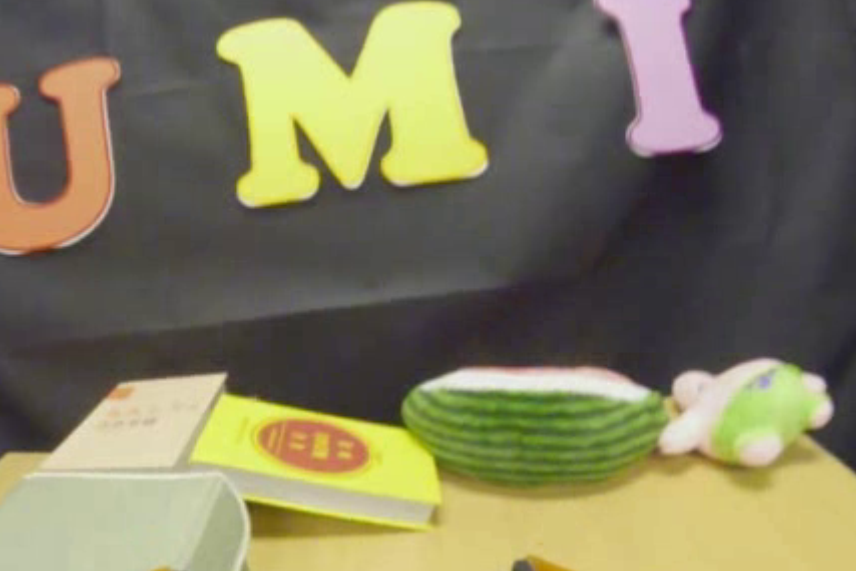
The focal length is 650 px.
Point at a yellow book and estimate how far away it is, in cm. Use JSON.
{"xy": [313, 461], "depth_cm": 68.5}
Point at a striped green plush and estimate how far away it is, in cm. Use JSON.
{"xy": [520, 427], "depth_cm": 64.8}
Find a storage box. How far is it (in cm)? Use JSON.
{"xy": [73, 531], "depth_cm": 40.2}
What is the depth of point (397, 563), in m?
0.59
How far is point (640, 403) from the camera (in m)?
0.63
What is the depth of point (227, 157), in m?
0.88
